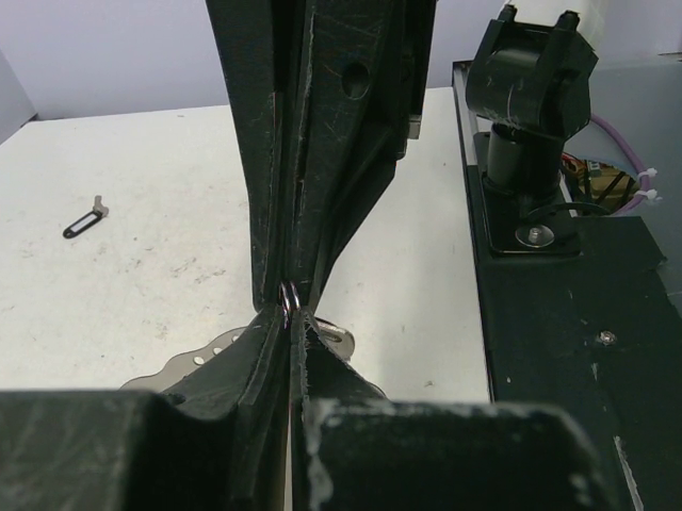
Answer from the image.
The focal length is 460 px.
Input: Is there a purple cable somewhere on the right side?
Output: Yes, there is.
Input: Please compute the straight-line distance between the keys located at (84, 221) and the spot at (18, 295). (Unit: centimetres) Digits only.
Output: 11
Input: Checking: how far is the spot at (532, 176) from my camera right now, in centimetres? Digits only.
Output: 42
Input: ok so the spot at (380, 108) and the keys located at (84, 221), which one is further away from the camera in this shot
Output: keys located at (84, 221)
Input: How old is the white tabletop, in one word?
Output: Unknown
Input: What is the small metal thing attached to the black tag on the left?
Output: A key
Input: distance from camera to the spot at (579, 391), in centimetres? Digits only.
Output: 30
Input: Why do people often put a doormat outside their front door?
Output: It lets people wipe dirt and water off their shoes before coming inside.
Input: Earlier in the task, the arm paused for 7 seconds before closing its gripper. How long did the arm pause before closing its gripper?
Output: It paused for 7 seconds.
